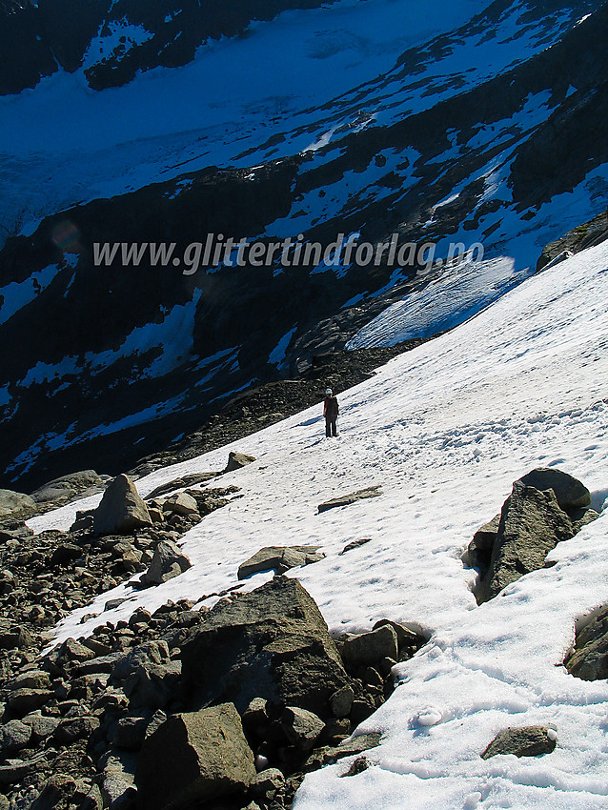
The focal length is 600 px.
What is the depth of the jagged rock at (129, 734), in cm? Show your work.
Edges: (107, 735), (145, 735)
True size: about 27.2 cm
Size in the image = 145 - 107 = 38 px
Distance = focal length * true size / size in the image = 600 * 27.2 / 38 = 429.5 cm
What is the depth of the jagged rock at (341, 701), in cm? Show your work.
Edges: (345, 685), (345, 717)
True size: about 22.1 cm
Size in the image = 717 - 685 = 32 px
Distance = focal length * true size / size in the image = 600 * 22.1 / 32 = 414.4 cm
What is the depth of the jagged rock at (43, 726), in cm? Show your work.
Edges: (31, 736), (59, 719)
True size: about 26.8 cm
Size in the image = sqrt((59 - 31)^2 + (736 - 719)^2) = 33 px
Distance = focal length * true size / size in the image = 600 * 26.8 / 33 = 487.3 cm
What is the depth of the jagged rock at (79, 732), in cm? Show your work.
Edges: (54, 732), (99, 726)
True size: about 35.9 cm
Size in the image = sqrt((99 - 54)^2 + (732 - 726)^2) = 45 px
Distance = focal length * true size / size in the image = 600 * 35.9 / 45 = 478.7 cm
